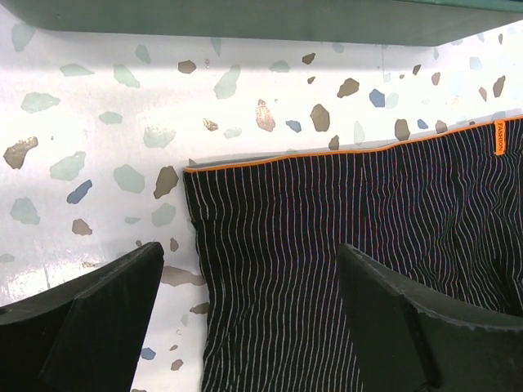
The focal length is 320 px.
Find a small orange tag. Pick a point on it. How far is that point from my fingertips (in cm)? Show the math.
Where the fingertips would meet: pixel (249, 251), depth ≈ 14.8 cm
Small orange tag: pixel (499, 137), depth ≈ 27.2 cm
Forward = object depth - fingertip depth = 27.2 - 14.8 = 12.4 cm
Right of the fingertips ≈ 20.9 cm
Down from the fingertips ≈ -7.7 cm
Straight-line distance = sqrt(forward^2 + right^2 + down^2) = sqrt(12.4^2 + 20.9^2 + (-7.7)^2) = 25.5 cm
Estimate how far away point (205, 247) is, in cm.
19.9
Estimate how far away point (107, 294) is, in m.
0.095
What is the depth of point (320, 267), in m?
0.227
